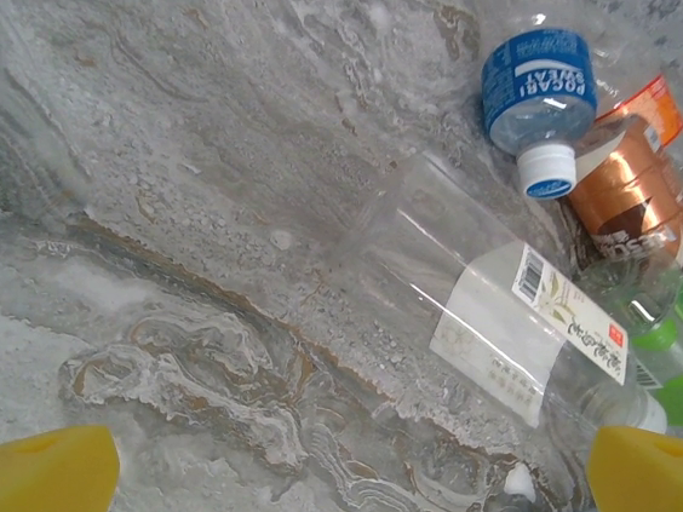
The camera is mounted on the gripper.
nearest to gripper (the white label seen at 539,286 | the blue-labelled bottle seen at 539,92)	the white label
